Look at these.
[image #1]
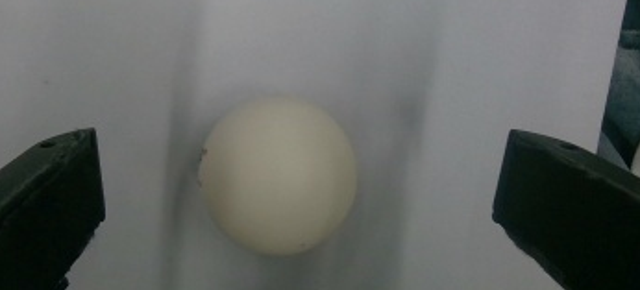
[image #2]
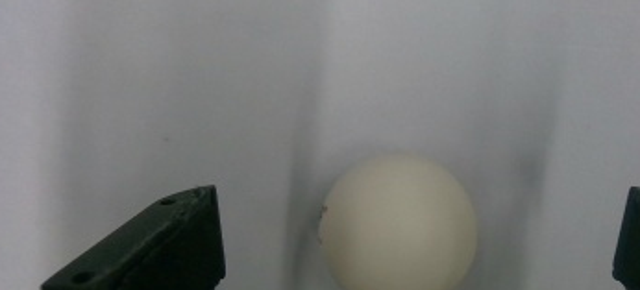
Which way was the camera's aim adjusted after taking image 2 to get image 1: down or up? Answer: down
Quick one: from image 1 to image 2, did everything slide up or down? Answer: down
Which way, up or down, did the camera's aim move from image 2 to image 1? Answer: down
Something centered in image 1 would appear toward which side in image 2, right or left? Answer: right
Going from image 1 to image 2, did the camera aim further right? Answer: no
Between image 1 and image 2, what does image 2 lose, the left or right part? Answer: right
